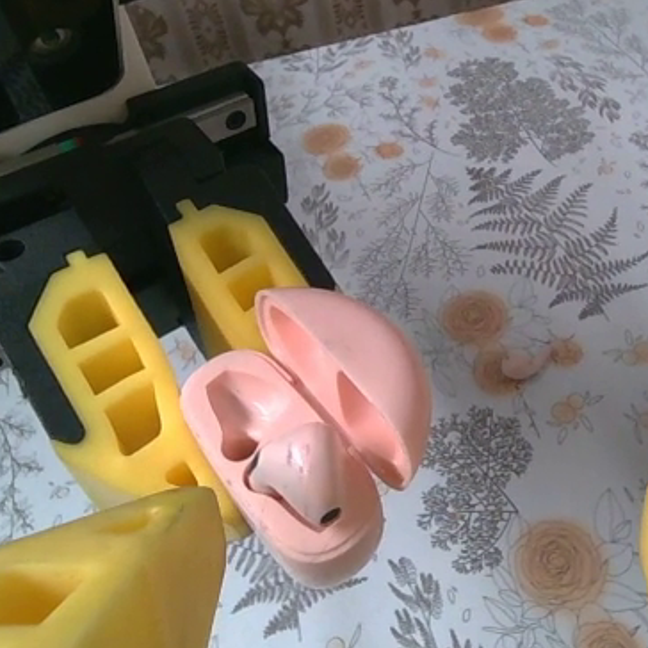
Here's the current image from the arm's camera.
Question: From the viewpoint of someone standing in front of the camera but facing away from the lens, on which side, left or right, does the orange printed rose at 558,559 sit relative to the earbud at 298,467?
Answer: right

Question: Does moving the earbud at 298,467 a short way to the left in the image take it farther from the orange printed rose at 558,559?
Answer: yes

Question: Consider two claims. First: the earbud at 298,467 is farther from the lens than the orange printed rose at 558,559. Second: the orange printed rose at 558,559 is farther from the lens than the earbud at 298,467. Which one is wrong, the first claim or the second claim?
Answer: the first claim

